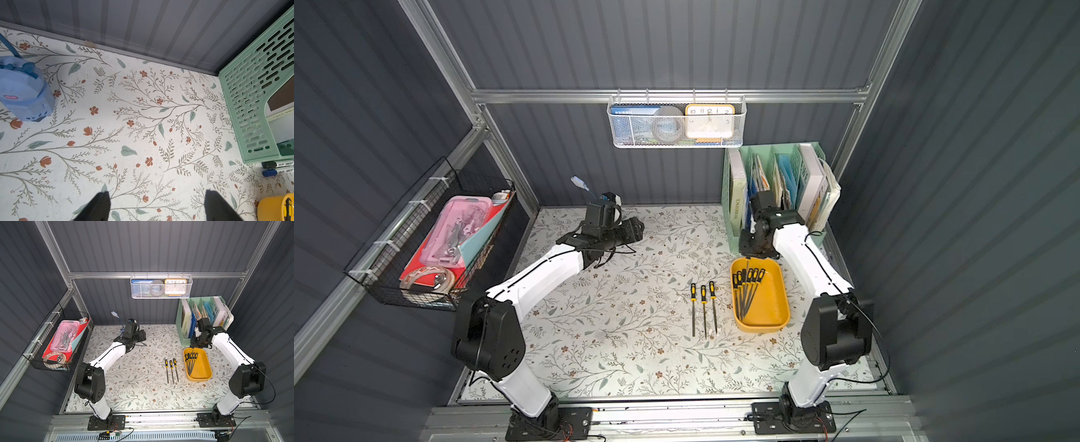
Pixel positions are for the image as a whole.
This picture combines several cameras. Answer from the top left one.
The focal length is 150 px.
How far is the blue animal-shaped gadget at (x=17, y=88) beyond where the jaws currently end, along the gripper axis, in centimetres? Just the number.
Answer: 10.8
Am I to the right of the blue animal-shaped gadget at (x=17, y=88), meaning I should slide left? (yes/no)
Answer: Yes
